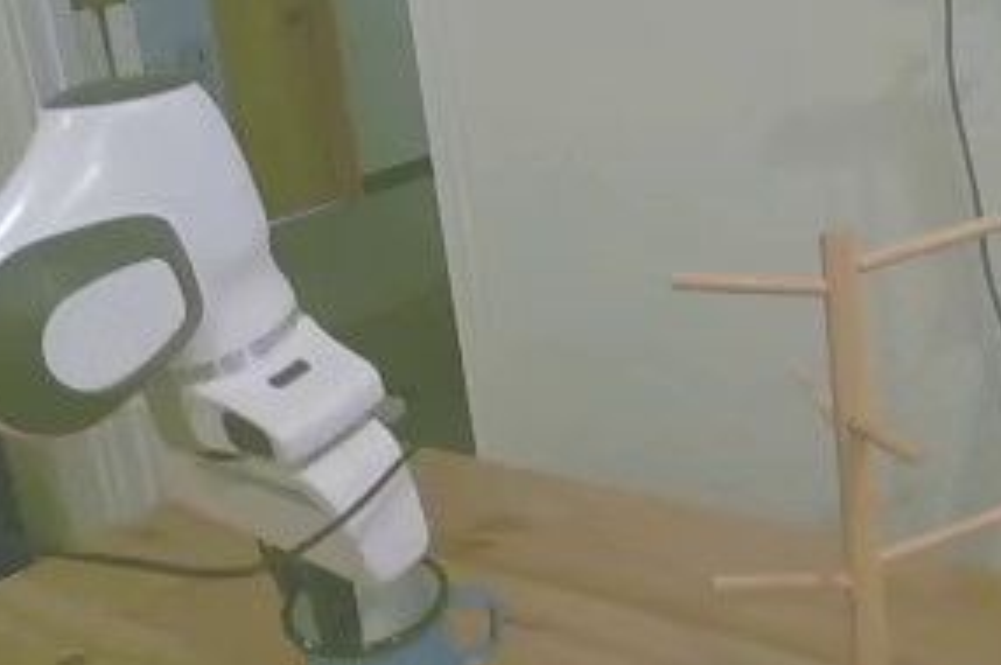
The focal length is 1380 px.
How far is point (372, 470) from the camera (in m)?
0.65
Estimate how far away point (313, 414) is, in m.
0.64
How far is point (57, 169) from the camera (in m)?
0.59
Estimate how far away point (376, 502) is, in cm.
65.1
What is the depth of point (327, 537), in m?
0.67
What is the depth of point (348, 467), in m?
0.65
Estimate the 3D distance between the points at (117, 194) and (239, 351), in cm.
9.9
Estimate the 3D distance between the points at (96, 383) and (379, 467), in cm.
14.1
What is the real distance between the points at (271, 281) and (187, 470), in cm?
14.9
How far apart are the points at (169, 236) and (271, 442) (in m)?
0.11
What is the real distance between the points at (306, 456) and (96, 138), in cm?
17.0
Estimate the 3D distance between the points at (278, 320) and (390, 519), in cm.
11.0
